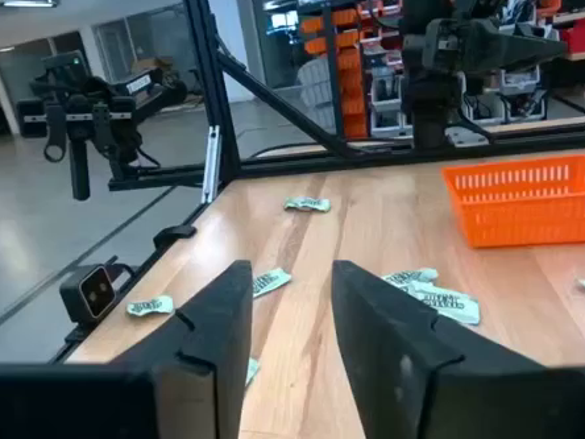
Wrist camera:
**In which direction, left or right, would the orange bin at (555, 199) need to slide to be horizontally centred in this wrist-camera image?**
left

**Advancing 60 cm: do the gripper fingertips stop short of the orange bin at (555, 199)? (yes/no)**
No

